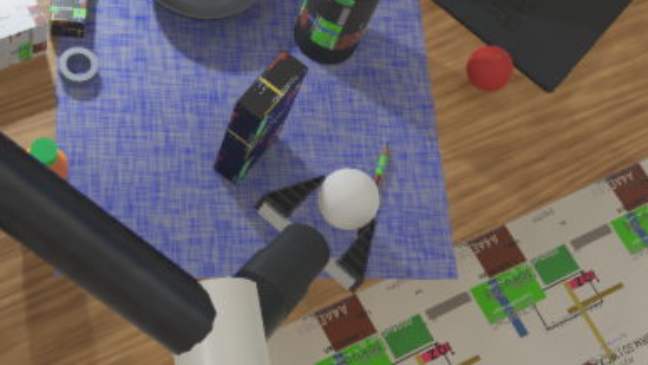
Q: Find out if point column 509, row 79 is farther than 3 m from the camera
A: no
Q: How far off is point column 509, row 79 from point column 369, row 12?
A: ~0.23 m
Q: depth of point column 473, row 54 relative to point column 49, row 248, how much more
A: Close to 0.62 m.
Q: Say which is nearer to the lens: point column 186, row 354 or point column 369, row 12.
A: Closer: point column 186, row 354
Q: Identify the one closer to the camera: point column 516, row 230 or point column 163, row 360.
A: Point column 163, row 360 is nearer.
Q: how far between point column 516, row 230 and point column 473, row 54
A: Approximately 0.96 m.
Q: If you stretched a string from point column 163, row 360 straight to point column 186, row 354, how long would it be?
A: Close to 0.33 m.
